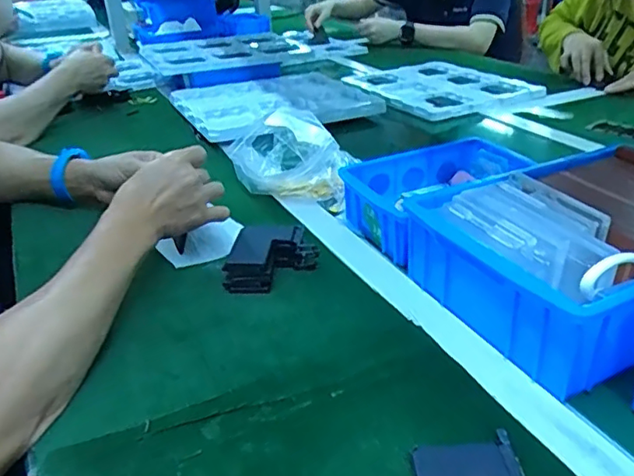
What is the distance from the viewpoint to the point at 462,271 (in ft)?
1.511

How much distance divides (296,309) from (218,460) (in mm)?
168

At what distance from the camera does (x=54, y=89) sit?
1023mm

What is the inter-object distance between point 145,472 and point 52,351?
109 millimetres

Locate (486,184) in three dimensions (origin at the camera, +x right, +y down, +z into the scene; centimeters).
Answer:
(16.2, -5.1, 53.9)

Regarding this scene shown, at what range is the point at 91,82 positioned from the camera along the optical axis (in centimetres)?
108.1

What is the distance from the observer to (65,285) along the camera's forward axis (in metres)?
0.444

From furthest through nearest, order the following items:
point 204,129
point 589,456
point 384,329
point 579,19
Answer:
1. point 579,19
2. point 204,129
3. point 384,329
4. point 589,456

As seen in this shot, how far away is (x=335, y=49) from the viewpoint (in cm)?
162.3

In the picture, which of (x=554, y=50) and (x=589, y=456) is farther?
(x=554, y=50)

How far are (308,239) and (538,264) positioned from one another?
226mm

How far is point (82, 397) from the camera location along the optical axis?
1.362 feet

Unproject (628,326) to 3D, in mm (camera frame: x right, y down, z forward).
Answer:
(220, 62, 397)

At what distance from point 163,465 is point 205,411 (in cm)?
4.7

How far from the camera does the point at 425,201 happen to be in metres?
0.515

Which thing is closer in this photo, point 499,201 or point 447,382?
point 447,382

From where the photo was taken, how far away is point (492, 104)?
41.33 inches

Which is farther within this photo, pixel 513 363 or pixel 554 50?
pixel 554 50

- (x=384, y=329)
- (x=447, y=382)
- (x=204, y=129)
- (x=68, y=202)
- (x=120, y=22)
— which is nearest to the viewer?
(x=447, y=382)

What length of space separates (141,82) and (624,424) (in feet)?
3.837

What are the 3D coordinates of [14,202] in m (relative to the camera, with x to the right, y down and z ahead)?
(-0.395, -0.046, 0.741)

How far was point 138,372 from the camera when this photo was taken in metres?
0.437

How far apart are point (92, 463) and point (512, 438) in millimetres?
270
